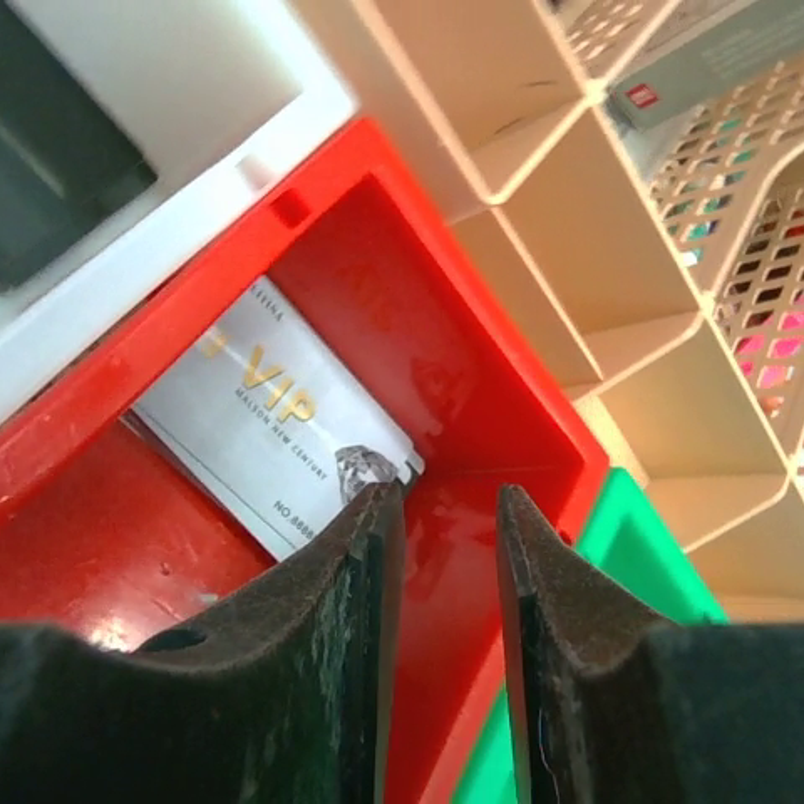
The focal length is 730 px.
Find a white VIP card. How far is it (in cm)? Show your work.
Pixel: (268, 439)
Endpoints: (208, 491), (346, 369)
Size in the image = √((346 − 208)² + (491 − 369)²) = 184 px
True size ≈ 5.6 cm
Distance from the camera = focal length × true size / size in the image = 730 × 5.6 / 184 = 22.2 cm
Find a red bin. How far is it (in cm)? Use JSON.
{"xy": [94, 521], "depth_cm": 18.8}
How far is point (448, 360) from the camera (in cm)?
20.4
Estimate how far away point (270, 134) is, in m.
0.151
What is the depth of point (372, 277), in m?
0.193
